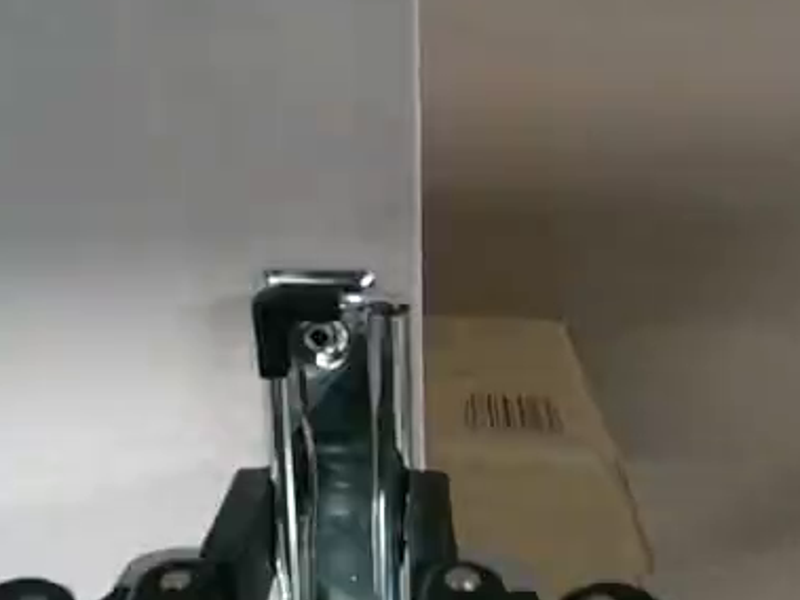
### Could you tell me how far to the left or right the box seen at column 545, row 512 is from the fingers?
3.3 inches to the right or so.

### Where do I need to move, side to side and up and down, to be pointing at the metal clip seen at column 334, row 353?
Shift it 0.0 inches to the left and 1.3 inches up.

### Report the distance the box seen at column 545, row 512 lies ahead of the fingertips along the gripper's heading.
9.5 inches more.

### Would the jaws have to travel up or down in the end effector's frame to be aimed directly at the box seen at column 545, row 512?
For pointing at the box seen at column 545, row 512, the required vertical shift in the gripper's own frame is down.

